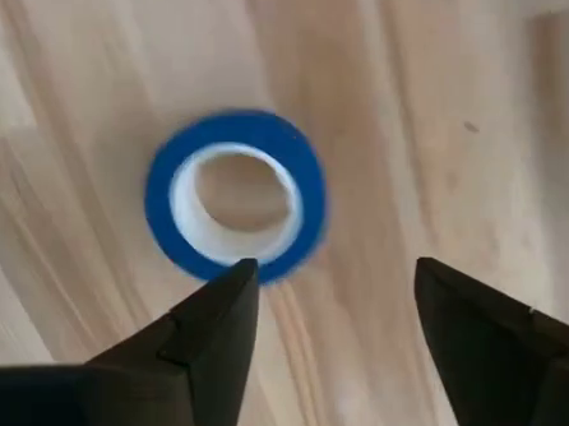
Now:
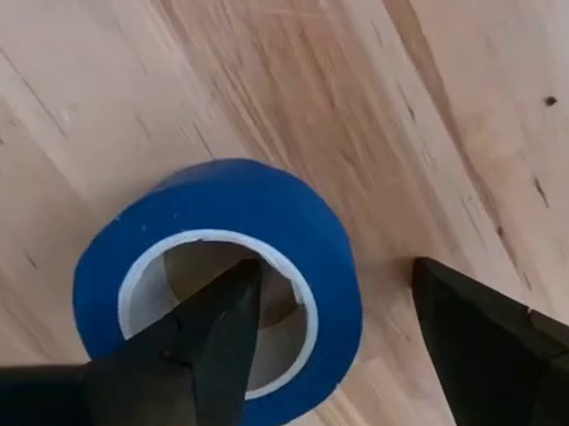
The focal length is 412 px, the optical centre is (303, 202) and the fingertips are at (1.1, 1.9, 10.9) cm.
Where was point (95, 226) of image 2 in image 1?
[157, 135]
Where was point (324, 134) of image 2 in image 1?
[328, 112]
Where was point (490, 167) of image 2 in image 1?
[425, 155]
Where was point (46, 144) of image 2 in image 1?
[142, 70]
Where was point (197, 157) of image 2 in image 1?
[242, 105]
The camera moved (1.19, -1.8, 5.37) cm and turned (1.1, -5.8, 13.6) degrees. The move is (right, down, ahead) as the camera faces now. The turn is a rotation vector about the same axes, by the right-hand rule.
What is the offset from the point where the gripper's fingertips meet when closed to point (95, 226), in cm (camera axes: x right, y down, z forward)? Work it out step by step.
Same point in image 1: (157, 135)
Lens distortion: small
Corrected for the turn = (157, 135) rotated by (-1.1, 5.8, -13.6) degrees = (192, 175)
Shift in x = 192 − 95 = 97 px
Pixels from centre = 192 − 303 = -111 px
Depth = (focal length × move right − pixels from centre × move ahead) ÷ shift = (412 × 1.19 − (-111) × 5.37) ÷ 97 = (490.28 − (-596.07)) ÷ 97 = 1086.35 ÷ 97 = 11.2 cm
Right of the camera = (x − centre x) × depth ÷ focal length = (95 − 303) × 11.2 ÷ 412 = -5.7 cm
Down from the camera = (y − centre y) × depth ÷ focal length = (226 − 202) × 11.2 ÷ 412 = 0.7 cm
Offset = (right, down, depth) − fingertips = (-5.7, 0.7, 11.2) − (1.1, 1.9, 10.9) = (-6.8, -1.2, 0.3) cm
Between the fingers? no
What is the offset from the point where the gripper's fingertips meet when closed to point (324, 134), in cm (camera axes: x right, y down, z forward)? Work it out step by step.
Same point in image 1: (328, 112)
Lens distortion: small
Corrected for the turn = (328, 112) rotated by (-1.1, 5.8, -13.6) degrees = (349, 111)
Shift in x = 349 − 324 = 25 px
Pixels from centre = 349 − 303 = 46 px
Depth = (focal length × move right − pixels from centre × move ahead) ÷ shift = (412 × 1.19 − 46 × 5.37) ÷ 25 = (490.28 − 247.02) ÷ 25 = 243.26 ÷ 25 = 9.7 cm
Right of the camera = (x − centre x) × depth ÷ focal length = (324 − 303) × 9.7 ÷ 412 = 0.5 cm
Down from the camera = (y − centre y) × depth ÷ focal length = (134 − 202) × 9.7 ÷ 412 = -1.6 cm
Offset = (right, down, depth) − fingertips = (0.5, -1.6, 9.7) − (1.1, 1.9, 10.9) = (-0.6, -3.5, -1.2) cm
Between the fingers? no
